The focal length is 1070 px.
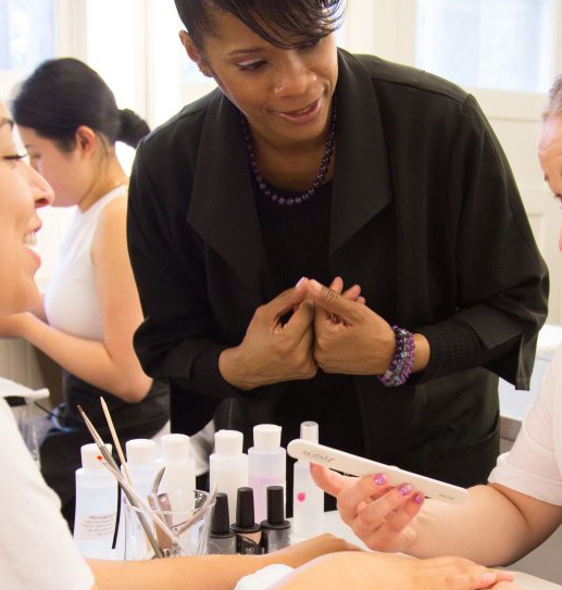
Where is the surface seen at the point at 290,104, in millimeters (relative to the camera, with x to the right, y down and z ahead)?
(15, -269, 1520)

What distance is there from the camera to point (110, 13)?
413 centimetres

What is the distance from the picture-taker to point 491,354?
66.2 inches

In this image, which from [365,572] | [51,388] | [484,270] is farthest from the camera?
[51,388]

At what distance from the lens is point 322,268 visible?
1.75m

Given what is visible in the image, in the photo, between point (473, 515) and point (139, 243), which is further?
point (139, 243)

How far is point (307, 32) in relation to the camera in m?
1.44

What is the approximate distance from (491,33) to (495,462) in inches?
52.0

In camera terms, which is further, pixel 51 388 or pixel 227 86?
pixel 51 388

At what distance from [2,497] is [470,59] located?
7.33 feet

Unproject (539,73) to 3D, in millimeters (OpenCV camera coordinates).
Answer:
(642, -551, 2618)

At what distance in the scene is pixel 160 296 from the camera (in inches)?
72.5

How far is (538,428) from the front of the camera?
1420mm

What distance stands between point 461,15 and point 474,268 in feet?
4.22

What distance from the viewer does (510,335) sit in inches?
66.1

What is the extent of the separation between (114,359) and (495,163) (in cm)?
113

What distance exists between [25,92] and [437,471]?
4.66 ft

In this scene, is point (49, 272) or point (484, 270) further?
point (49, 272)

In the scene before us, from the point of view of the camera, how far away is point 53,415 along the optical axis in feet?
9.04

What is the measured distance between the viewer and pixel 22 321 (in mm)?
2535

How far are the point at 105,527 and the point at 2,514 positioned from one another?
776 millimetres

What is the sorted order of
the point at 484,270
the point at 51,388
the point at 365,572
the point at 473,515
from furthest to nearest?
the point at 51,388 → the point at 484,270 → the point at 473,515 → the point at 365,572

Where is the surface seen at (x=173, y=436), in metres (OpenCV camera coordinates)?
(-0.16, 0.21, 1.59)
